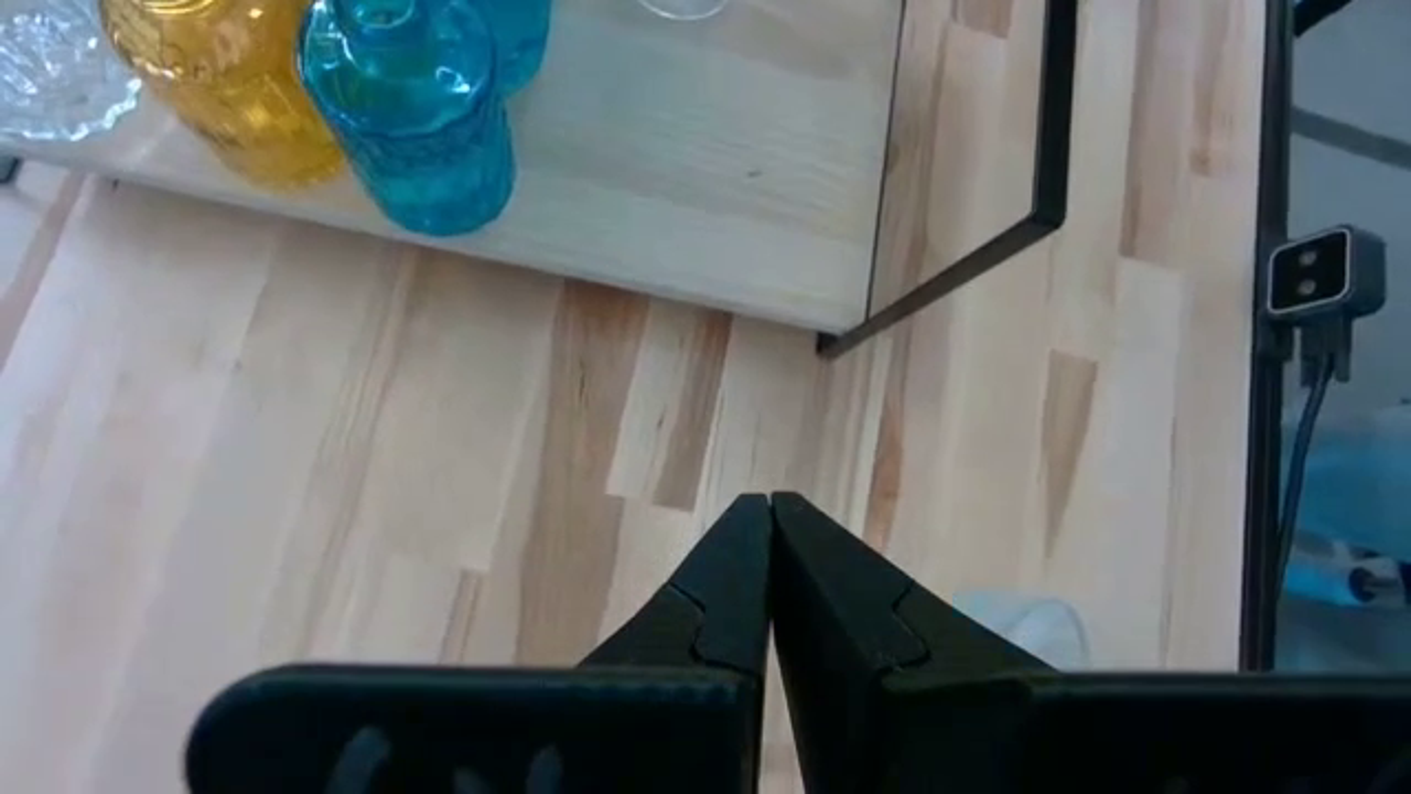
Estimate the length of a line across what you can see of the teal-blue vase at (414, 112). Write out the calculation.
Physical size: about 5.6 cm
Endpoints: (332, 125), (502, 99)
Apparent size = sqrt((502 - 332)^2 + (125 - 99)^2) = 172 px
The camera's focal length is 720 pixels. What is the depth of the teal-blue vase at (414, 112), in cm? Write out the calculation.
Depth = focal length * physical size / apparent size = 720 * 5.6 / 172 = 23.4 cm
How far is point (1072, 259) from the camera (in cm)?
41.9
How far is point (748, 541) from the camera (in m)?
0.085
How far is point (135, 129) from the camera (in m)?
0.291
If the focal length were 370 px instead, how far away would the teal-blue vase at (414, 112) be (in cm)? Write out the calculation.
Depth = focal length * physical size / apparent size = 370 * 5.6 / 172 = 12.0 cm
